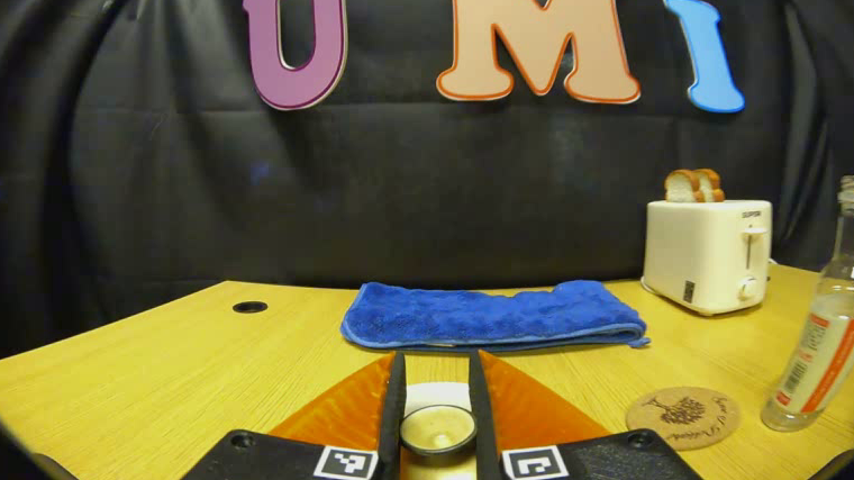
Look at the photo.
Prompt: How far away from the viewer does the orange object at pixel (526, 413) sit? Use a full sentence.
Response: The estimated depth of the orange object at pixel (526, 413) from the camera is 0.095 m.

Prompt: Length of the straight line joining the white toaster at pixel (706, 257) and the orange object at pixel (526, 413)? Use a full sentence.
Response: Going straight from the white toaster at pixel (706, 257) to the orange object at pixel (526, 413) covers 0.405 m.

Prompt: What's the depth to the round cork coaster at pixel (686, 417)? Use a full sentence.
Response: Measured from the camera, the round cork coaster at pixel (686, 417) is 0.177 m away.

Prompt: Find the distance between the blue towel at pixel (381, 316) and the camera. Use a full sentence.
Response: The blue towel at pixel (381, 316) has a depth from the camera of 0.373 m.

